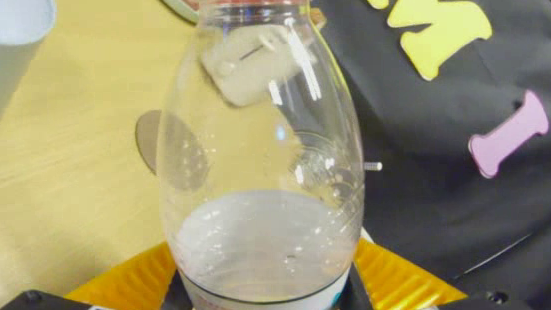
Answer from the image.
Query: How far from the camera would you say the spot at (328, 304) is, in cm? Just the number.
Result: 10.6
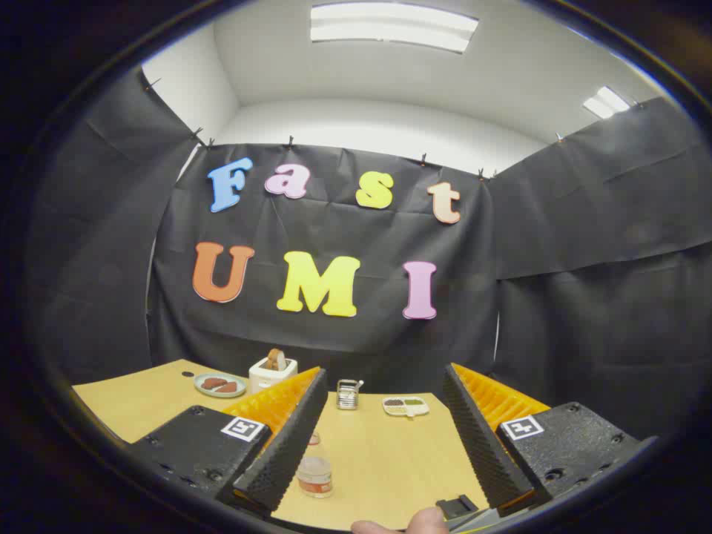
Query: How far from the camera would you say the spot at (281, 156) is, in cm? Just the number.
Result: 129.4
